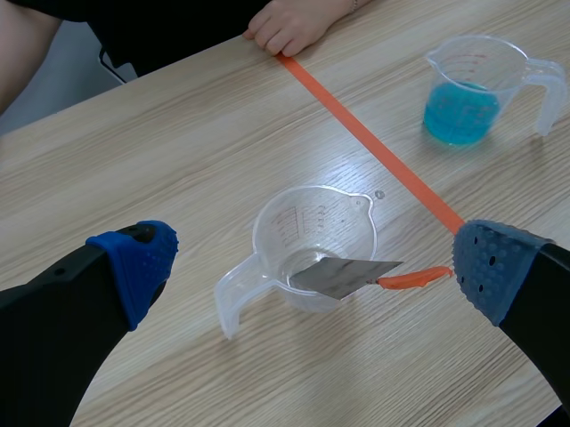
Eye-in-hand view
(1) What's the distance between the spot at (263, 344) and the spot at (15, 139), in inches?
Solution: 17.2
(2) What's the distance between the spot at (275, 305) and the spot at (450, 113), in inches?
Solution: 10.6
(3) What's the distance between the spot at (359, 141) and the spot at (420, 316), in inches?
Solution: 8.4
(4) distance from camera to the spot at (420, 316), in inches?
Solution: 12.3
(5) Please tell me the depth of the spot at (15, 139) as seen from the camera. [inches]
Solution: 18.4
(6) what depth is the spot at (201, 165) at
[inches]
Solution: 16.6
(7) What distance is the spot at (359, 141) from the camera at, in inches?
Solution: 16.6
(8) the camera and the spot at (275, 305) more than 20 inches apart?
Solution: Nope.
